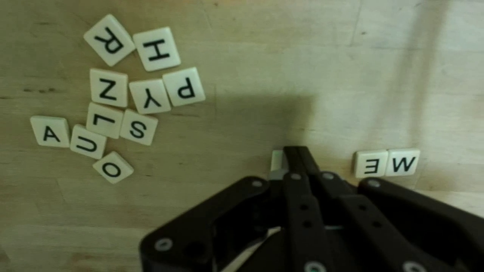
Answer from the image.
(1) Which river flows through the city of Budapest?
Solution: The Danube flows through the city of Budapest.
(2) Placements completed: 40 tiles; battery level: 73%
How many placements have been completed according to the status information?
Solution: According to the status information, 40 tiles have been placed.
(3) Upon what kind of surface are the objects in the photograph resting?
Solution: The objects are resting on a light-coloured wooden surface.
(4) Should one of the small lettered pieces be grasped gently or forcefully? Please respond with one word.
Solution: Gently
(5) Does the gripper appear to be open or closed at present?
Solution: The gripper appears to be closed, or very nearly so, at its tip.
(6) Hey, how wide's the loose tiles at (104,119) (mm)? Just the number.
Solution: 19
